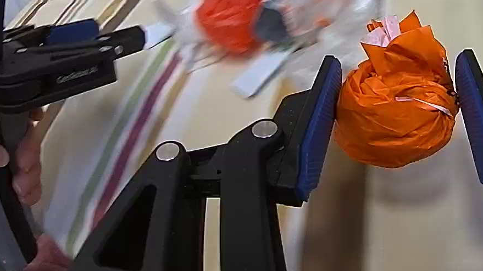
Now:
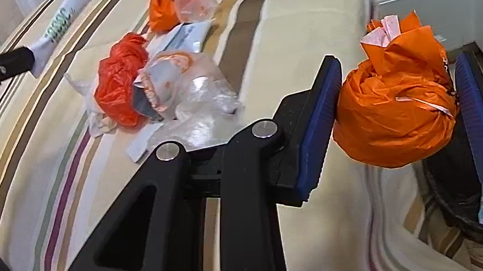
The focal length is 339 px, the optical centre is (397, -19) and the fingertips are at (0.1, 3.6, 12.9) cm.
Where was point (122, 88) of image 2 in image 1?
[236, 8]
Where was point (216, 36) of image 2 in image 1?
out of view
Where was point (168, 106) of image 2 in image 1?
[312, 29]
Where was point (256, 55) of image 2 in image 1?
out of view
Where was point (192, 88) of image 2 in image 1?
[354, 6]
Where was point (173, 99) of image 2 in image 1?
[317, 21]
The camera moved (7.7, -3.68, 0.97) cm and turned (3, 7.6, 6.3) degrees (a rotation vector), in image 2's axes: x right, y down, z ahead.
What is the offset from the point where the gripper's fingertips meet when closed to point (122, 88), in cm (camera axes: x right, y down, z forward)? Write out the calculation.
In image 1: (236, 8)
Lens distortion: too large to triangulate
Depth by eye ≈ 18.2 cm
Right of the camera ≈ -20.7 cm
Down from the camera ≈ 8.1 cm
From the fingertips = (right, down, depth) − fingertips = (-20.7, 8.1, 18.2) − (0.1, 3.6, 12.9) = (-20.8, 4.5, 5.3) cm
Would the fingertips close on that exact spot? no
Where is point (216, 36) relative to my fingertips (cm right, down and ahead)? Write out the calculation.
In image 1: out of view, so can't triangulate
Depth by eye ≈ 28.4 cm
Right of the camera ≈ -17.0 cm
Down from the camera ≈ 5.2 cm
From the fingertips = (right, down, depth) − fingertips = (-17.0, 5.2, 28.4) − (0.1, 3.6, 12.9) = (-17.1, 1.6, 15.5) cm
Would the fingertips close on that exact spot? no
